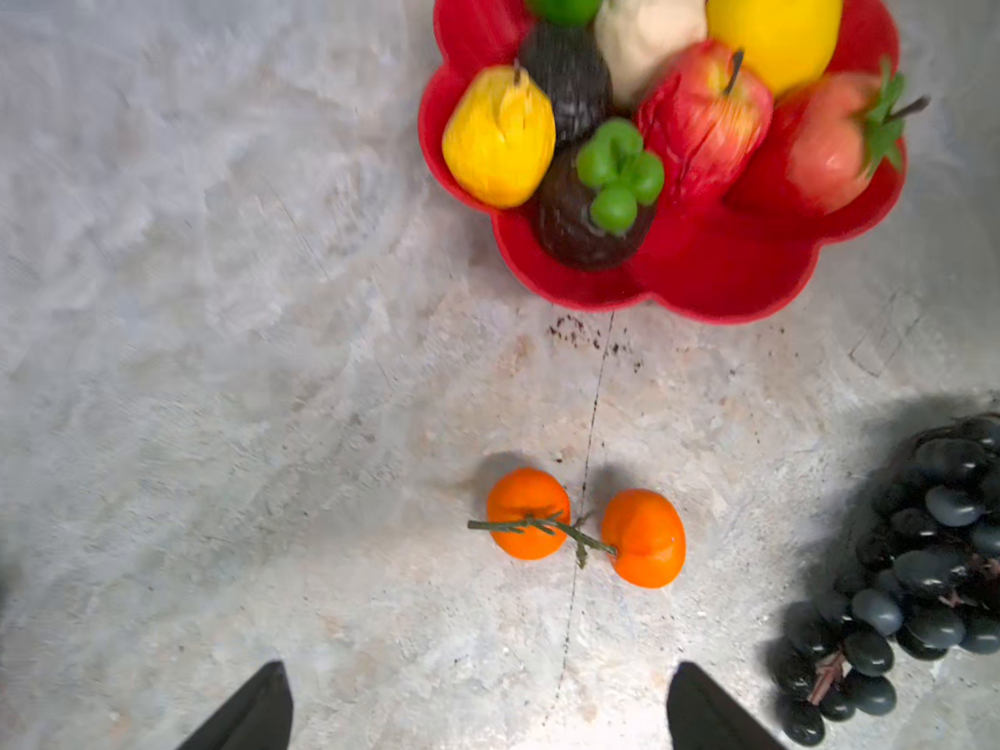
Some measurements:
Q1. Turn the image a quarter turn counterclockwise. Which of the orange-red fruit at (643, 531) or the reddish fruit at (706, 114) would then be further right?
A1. the orange-red fruit

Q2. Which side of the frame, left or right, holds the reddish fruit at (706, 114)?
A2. right

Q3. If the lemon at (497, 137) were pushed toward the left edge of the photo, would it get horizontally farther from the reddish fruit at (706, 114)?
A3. yes

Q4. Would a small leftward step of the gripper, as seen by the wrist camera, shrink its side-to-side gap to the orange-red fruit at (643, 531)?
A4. no

